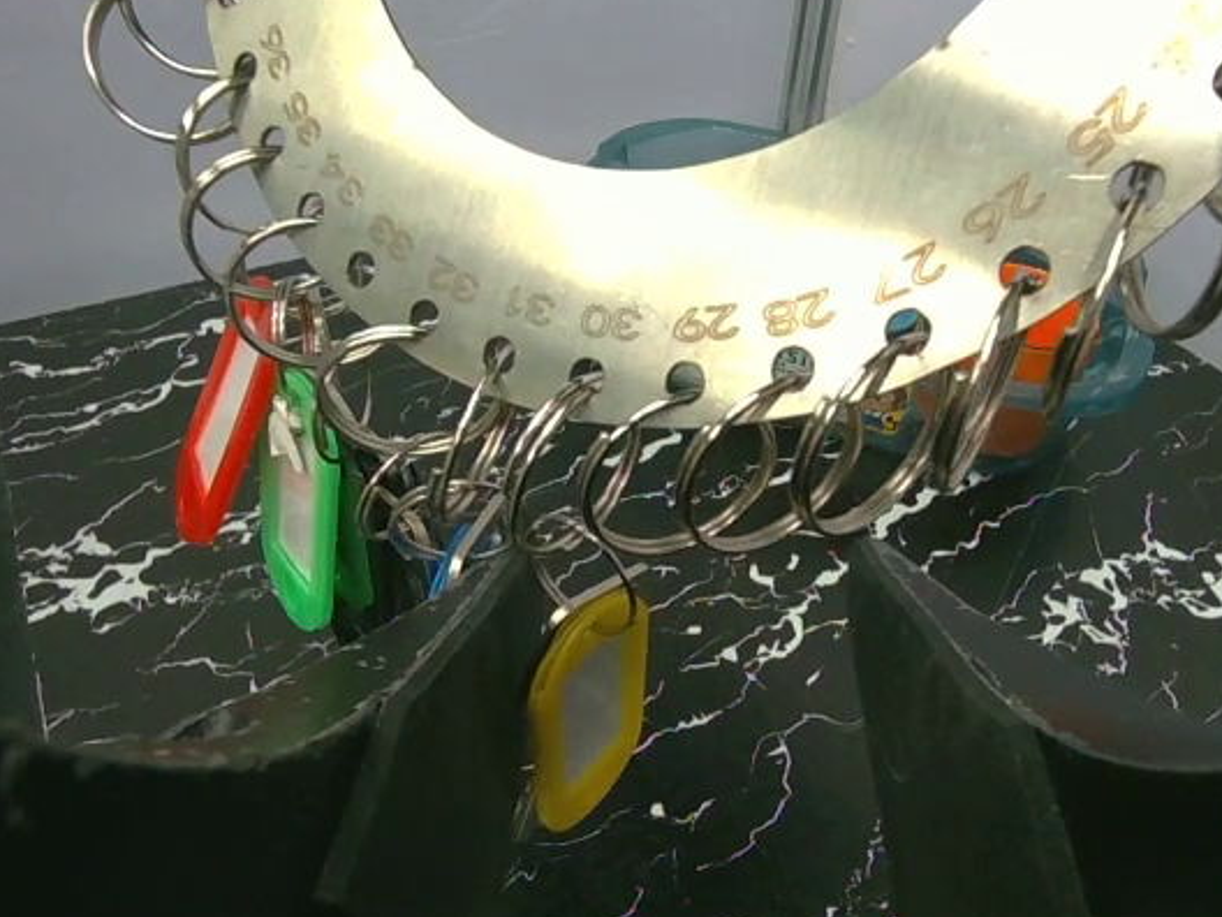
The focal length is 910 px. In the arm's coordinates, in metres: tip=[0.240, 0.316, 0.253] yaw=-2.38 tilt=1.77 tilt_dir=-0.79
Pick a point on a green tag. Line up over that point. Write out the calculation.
Green tag: pixel (302, 482)
Spot straight below the gripper: below the picture
Offset right in the picture: about -0.060 m
Offset up in the picture: about -0.004 m
Picture right, in the arm's axes = (cos(yaw), sin(yaw)) = (cos(-2.38), sin(-2.38)) = (-0.724, -0.690)
Picture up, in the arm's axes = (-sin(yaw), cos(yaw)) = (0.690, -0.724)
Move = offset right * picture right + offset up * picture up = -0.060 * (-0.724, -0.690) + (-0.004) * (0.690, -0.724) = (0.041, 0.044) m
New position = tip + move = (0.240, 0.316) + (0.041, 0.044) = (0.281, 0.360) m
Length of the move = sqrt(0.041^2 + 0.044^2) = 0.060 m
Already lined up (within 0.02 m)? 0.060 >= 0.02, so no
